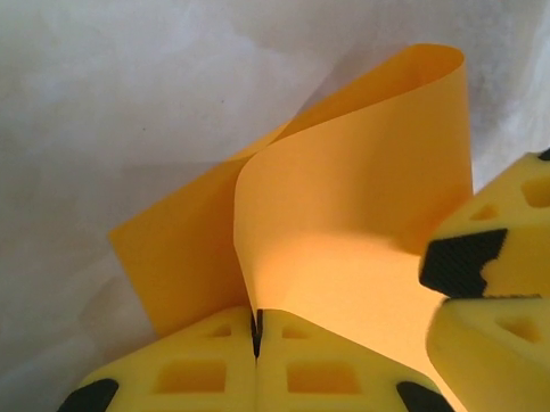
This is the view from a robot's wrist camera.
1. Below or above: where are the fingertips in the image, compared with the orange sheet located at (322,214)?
In the image, the fingertips are below the orange sheet located at (322,214).
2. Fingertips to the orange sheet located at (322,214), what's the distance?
The fingertips are 1.2 in from the orange sheet located at (322,214).
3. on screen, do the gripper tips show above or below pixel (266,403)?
In the camera image, the gripper tips are above pixel (266,403).
